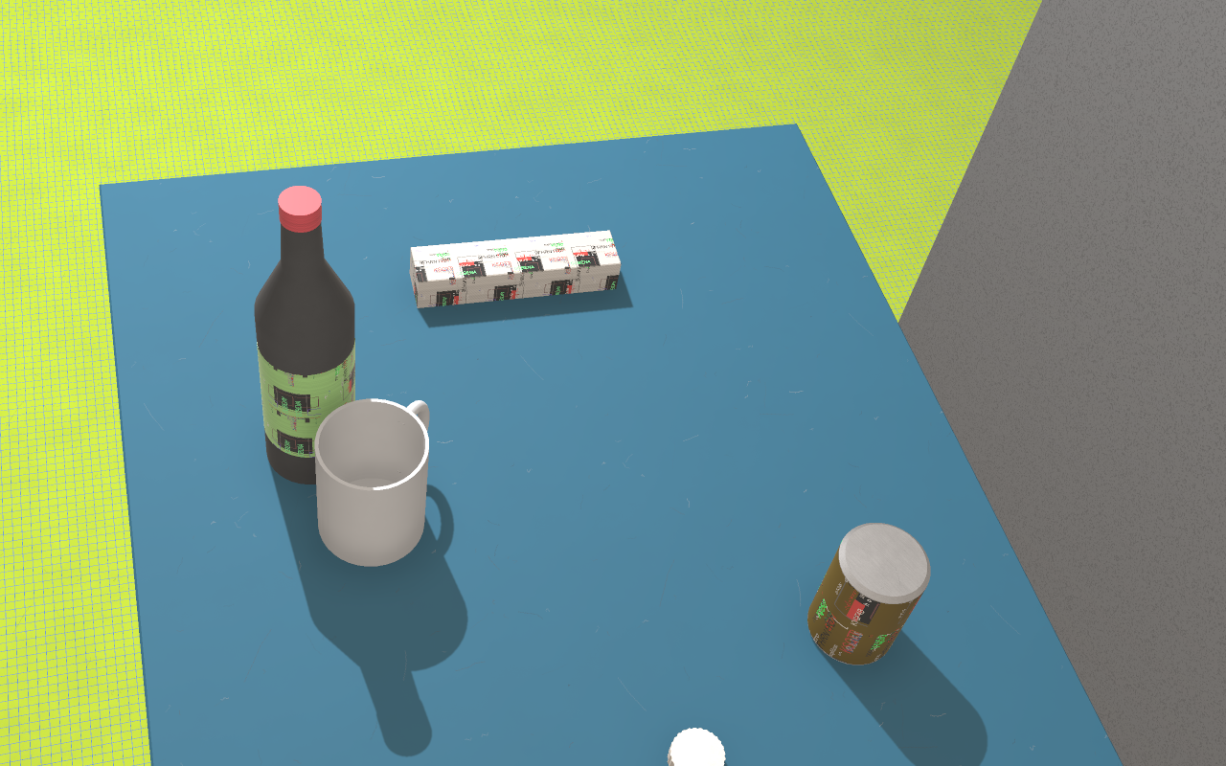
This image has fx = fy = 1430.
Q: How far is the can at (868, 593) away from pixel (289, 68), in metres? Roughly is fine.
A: 1.7 metres
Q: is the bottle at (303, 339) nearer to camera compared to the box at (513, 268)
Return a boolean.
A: True
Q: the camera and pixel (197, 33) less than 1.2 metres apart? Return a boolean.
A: False
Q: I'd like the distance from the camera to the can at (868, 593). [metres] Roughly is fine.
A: 1.1 metres
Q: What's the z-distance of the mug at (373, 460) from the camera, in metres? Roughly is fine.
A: 1.2 metres
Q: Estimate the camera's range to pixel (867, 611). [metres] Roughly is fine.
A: 1.1 metres
